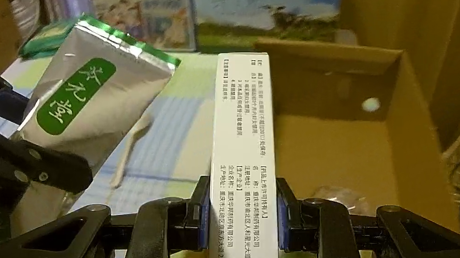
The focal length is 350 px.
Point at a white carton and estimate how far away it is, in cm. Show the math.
Location: (245, 152)
Edges: (210, 167), (275, 167)
Apparent size = 275 - 210 = 65 px
Physical size ~ 2.3 cm
Distance = focal length * physical size / apparent size = 350 * 2.3 / 65 = 12.4 cm
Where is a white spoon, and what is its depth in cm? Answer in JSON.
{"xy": [124, 158], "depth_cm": 47.2}
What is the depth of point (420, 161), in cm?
33.7
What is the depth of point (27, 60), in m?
0.711
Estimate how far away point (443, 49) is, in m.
0.771
